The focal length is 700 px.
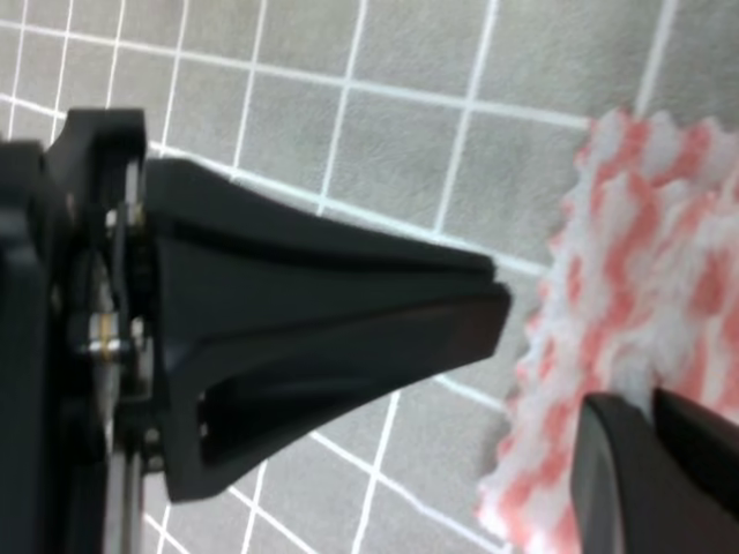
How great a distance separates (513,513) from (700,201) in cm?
8.9

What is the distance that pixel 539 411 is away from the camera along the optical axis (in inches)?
7.09

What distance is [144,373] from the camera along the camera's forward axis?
0.382 feet

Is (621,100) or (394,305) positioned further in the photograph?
(621,100)

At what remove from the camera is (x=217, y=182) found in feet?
0.444

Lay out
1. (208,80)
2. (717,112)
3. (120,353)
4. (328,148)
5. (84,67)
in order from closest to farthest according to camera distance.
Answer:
(120,353) → (717,112) → (328,148) → (208,80) → (84,67)

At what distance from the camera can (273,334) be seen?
0.116 metres

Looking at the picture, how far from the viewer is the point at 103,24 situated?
314 millimetres

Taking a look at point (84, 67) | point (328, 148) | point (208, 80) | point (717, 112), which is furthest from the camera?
point (84, 67)

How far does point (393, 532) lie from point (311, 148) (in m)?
0.126

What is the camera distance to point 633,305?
0.157 metres

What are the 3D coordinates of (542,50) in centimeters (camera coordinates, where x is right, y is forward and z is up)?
(4.7, 17.9, 6.2)

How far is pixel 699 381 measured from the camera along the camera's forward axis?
14.1 cm

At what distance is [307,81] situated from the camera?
234 mm

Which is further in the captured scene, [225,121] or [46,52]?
[46,52]

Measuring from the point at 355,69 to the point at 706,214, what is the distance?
11.5 centimetres

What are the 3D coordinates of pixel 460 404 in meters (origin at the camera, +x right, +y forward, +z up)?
(0.029, 0.198, -0.030)

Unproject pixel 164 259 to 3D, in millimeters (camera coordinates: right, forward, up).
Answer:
(-32, 117, 6)

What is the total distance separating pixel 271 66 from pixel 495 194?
4.02 inches

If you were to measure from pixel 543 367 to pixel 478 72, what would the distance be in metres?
0.081

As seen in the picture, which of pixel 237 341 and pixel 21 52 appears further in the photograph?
pixel 21 52

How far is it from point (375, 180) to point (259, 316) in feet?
0.359

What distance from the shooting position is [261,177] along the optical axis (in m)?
0.251
